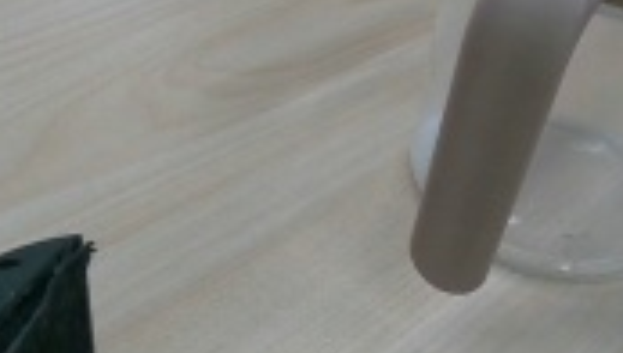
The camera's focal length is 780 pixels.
dist point x=570, y=48 to point x=45, y=27 (mm) ... 192
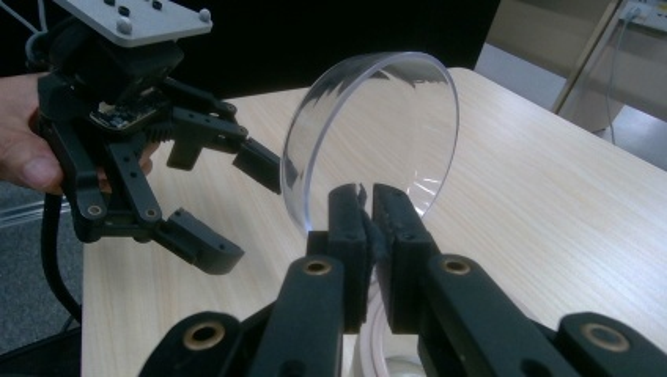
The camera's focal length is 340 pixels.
dist point x=217, y=140 to point x=574, y=258 (mm) ... 306
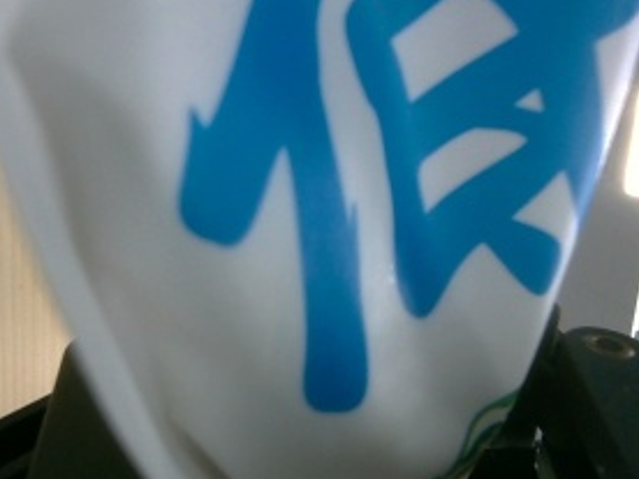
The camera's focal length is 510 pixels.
dist point x=28, y=392 to point x=8, y=230 (mm) ... 86
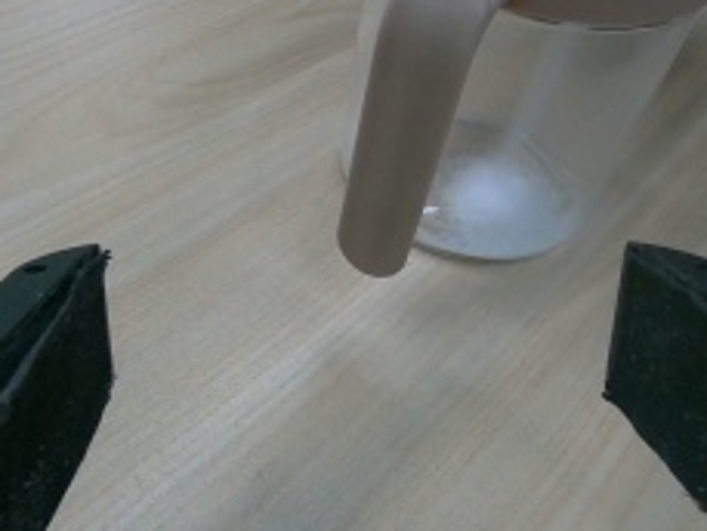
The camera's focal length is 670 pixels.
dist point x=307, y=109 to point x=29, y=134 (mm) ... 93
